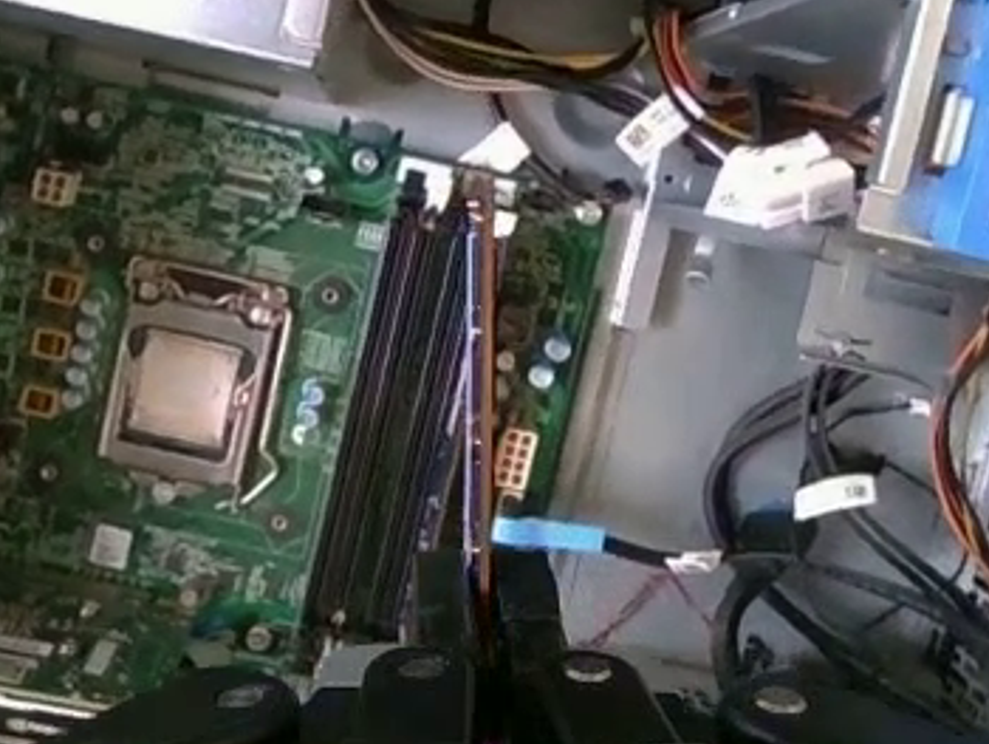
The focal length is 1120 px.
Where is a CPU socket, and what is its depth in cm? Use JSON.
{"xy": [199, 366], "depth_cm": 35.0}
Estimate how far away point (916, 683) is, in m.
0.38
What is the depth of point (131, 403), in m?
0.35
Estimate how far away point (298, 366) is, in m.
0.36
